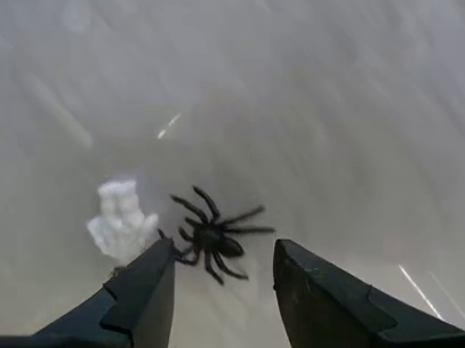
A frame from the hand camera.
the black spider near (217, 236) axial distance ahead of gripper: 0.006 meters
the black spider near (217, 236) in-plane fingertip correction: left by 0.004 meters / up by 0.005 meters
